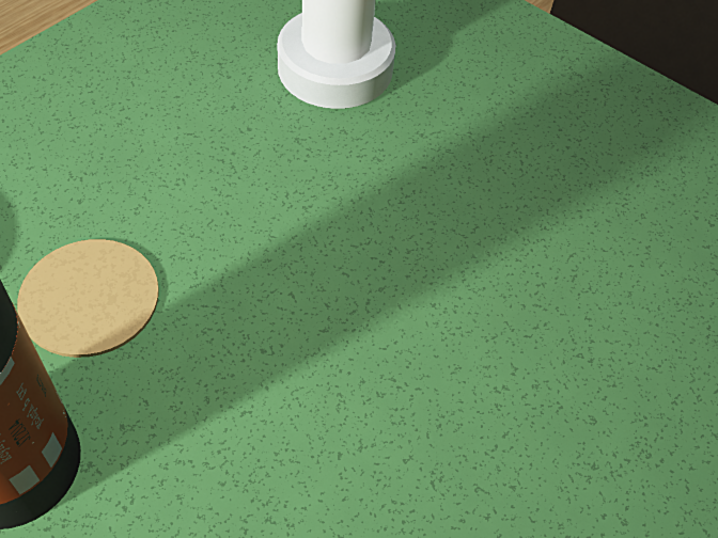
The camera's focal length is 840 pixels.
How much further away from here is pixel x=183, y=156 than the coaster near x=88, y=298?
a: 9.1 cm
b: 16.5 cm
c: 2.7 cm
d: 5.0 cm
a

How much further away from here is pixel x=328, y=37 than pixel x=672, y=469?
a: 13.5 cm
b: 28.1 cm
a

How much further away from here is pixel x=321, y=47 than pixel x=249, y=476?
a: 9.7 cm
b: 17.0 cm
b

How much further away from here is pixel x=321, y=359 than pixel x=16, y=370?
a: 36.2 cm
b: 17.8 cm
b

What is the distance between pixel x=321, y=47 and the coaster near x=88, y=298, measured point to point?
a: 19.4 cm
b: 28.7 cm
b

